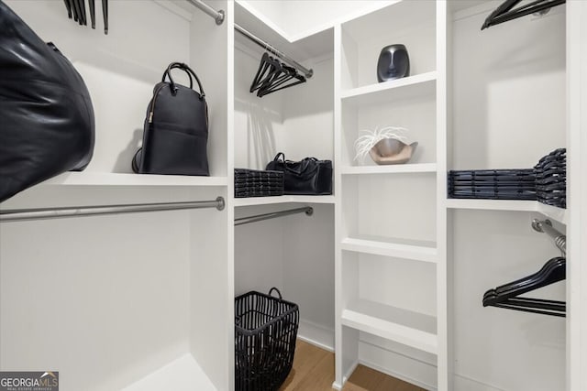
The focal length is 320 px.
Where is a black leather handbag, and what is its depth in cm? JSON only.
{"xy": [174, 129], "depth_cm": 105.7}
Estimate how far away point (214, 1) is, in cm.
126.8
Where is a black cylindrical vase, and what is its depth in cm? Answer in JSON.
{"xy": [393, 63], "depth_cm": 137.7}
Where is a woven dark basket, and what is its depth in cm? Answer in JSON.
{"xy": [492, 184], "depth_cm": 115.5}
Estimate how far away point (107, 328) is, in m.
1.143
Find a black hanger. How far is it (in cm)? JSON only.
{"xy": [528, 286], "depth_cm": 103.0}
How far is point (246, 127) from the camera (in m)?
1.673
